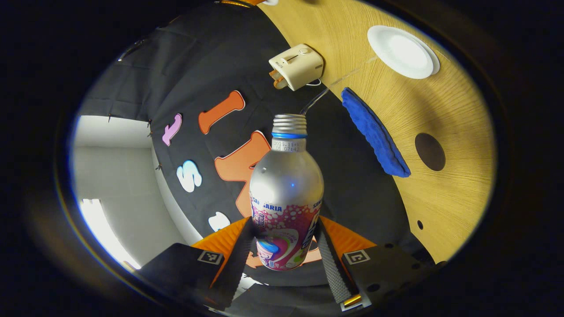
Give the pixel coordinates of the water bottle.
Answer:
(286, 193)

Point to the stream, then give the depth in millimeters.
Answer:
(313, 100), 534 millimeters

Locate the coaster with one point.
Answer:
(429, 152)

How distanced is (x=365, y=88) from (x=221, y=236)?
1.433 feet

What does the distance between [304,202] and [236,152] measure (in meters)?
0.549

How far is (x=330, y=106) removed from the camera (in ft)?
1.686

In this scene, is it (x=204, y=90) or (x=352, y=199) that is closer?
(x=352, y=199)

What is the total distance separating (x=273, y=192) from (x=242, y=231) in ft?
0.186

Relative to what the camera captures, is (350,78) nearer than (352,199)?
Yes

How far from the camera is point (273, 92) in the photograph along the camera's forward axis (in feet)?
1.917

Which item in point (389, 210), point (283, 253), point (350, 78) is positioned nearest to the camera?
point (283, 253)

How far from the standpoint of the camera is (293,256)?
4.34 inches

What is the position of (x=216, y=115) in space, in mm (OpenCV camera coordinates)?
(-351, -273, 655)

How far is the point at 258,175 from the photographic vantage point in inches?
4.03

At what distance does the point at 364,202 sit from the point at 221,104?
85.9 centimetres

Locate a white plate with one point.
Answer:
[404,51]

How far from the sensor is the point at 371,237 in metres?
0.423

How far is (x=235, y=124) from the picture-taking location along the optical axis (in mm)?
615

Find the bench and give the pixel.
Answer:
(450, 110)

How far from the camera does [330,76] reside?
419mm

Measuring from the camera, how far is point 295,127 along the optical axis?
0.096 metres

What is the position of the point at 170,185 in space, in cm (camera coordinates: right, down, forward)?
(-82.7, 21.6, 78.2)
